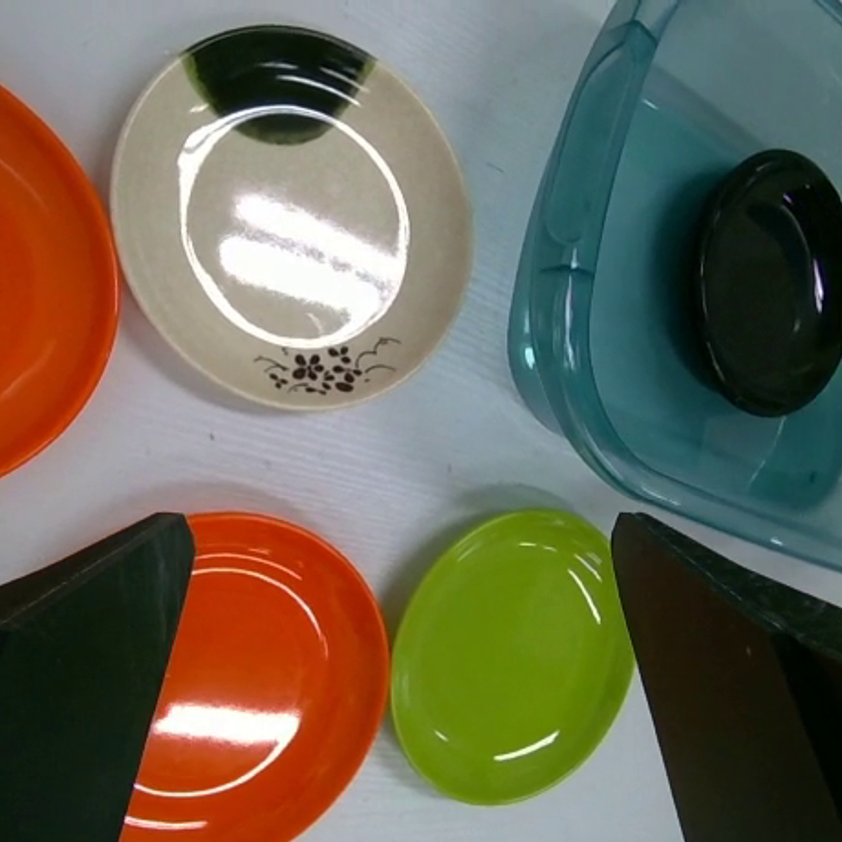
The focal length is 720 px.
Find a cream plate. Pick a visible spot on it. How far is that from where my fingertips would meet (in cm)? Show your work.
Where the fingertips would meet: pixel (397, 528), depth: about 14.9 cm
Cream plate: pixel (293, 227), depth: about 29.6 cm
Forward = object depth - fingertip depth = 29.6 - 14.9 = 14.7 cm
Right of the fingertips: about -4.9 cm
Down from the fingertips: about -10.8 cm
Total distance = sqrt(forward^2 + right^2 + down^2) = sqrt(14.7^2 + (-4.9)^2 + (-10.8)^2) = 18.9 cm
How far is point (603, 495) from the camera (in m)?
0.393
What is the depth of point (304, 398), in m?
0.296
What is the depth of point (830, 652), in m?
0.076
